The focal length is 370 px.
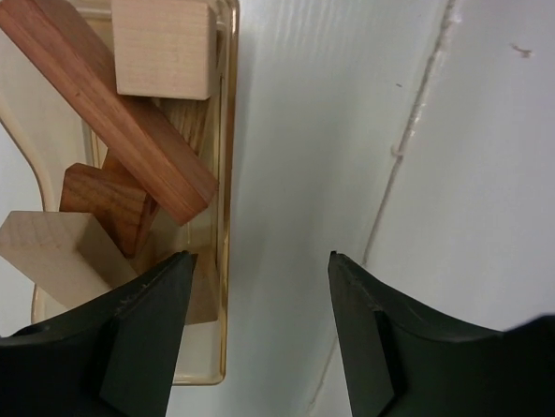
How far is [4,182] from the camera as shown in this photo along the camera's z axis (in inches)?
7.35

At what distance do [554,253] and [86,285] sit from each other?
0.262 meters

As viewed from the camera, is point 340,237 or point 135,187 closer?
point 135,187

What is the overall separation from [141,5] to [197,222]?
0.376 ft

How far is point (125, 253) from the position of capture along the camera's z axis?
0.456 ft

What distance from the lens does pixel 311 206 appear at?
0.207 meters

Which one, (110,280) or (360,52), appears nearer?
(110,280)

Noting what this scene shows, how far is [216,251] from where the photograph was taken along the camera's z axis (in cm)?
20.9

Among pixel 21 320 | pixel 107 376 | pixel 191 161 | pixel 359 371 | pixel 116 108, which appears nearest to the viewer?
pixel 107 376

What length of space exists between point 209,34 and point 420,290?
0.193 m

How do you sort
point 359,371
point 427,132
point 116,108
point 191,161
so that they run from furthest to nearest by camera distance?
1. point 427,132
2. point 191,161
3. point 116,108
4. point 359,371

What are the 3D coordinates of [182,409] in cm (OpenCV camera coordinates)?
(-6.8, 14.3, 25.5)

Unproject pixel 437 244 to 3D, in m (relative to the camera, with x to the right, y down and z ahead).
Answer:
(0.096, 0.021, 0.220)

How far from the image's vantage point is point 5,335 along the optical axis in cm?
22.0

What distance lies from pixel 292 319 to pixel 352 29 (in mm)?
169

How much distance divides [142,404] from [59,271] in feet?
0.185

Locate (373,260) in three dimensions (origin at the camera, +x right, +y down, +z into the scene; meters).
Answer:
(0.058, 0.032, 0.221)

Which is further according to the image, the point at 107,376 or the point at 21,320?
the point at 21,320

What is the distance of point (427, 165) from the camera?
20.2 cm

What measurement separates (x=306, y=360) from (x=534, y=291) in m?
0.157

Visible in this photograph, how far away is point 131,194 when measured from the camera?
13.1cm

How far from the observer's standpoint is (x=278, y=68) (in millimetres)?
179

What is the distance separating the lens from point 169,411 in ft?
0.838
